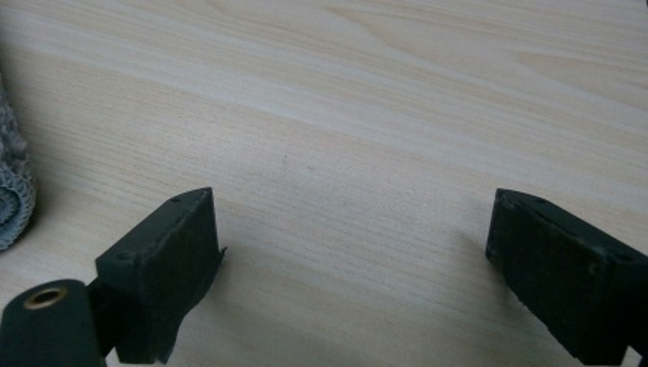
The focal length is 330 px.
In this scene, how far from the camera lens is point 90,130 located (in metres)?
0.127

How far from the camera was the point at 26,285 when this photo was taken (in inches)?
3.91

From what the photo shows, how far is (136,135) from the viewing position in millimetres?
126

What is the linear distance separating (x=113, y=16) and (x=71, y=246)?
117mm

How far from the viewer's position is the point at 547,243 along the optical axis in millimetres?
71

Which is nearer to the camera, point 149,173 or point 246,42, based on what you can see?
point 149,173

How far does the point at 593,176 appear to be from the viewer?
117 mm

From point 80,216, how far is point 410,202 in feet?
0.364

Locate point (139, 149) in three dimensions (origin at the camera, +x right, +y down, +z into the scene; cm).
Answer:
(-6.8, -1.3, 12.3)

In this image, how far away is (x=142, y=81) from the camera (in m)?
0.139

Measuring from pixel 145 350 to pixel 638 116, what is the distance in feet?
0.594

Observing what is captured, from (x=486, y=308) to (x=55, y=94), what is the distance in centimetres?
17.8

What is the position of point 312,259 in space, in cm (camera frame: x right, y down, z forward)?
(-0.3, 2.3, 10.3)

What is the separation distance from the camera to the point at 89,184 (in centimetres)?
11.6

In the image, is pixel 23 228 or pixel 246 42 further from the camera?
pixel 246 42

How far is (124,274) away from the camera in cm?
5.8

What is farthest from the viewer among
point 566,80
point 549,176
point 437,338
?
point 566,80
